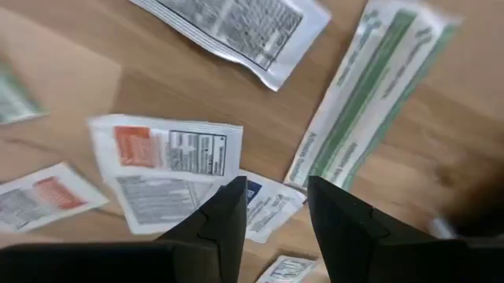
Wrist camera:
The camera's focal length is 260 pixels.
If the photo were rotated a quarter turn counterclockwise, would the red-printed packet at column 50, row 195 end up nearer the top or bottom?
bottom
Would the white printed packet at column 260, row 32 need a longer hook than the red-printed packet at column 50, row 195 to pull it in to the camera?
no
In standard image pixel coordinates, would the check x(the red-printed packet at column 50, row 195) > x(the white printed packet at column 260, row 32) pass?
no
